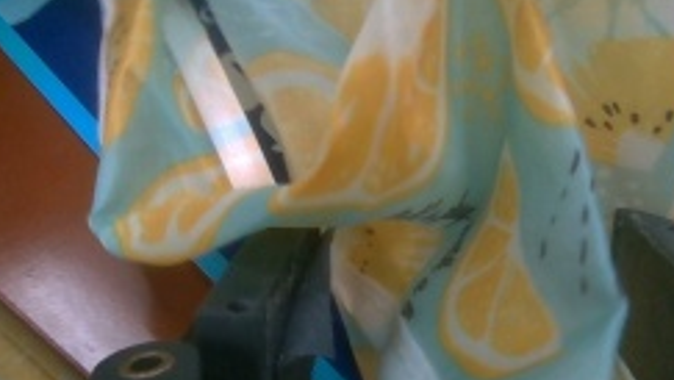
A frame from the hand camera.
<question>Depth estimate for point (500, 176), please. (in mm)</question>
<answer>104mm</answer>
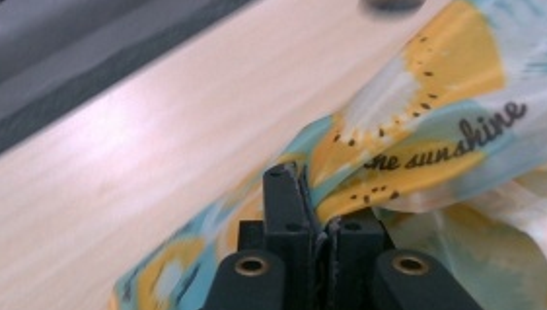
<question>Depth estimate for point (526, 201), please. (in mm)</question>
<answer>112mm</answer>
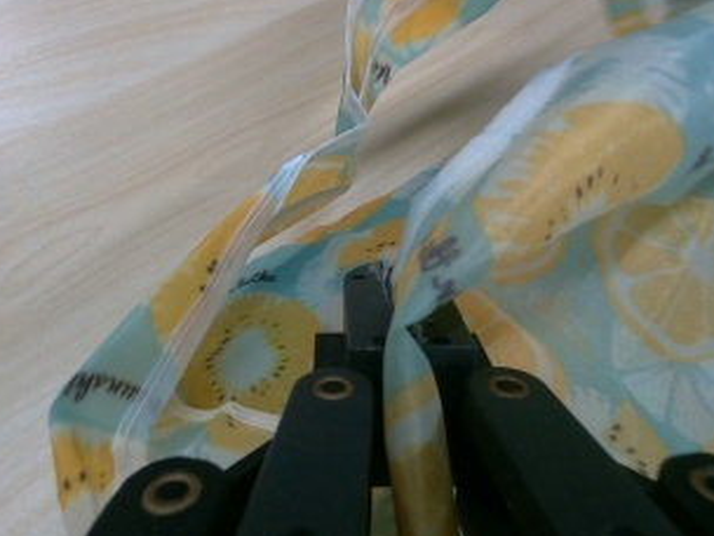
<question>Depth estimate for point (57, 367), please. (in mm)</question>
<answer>156mm</answer>
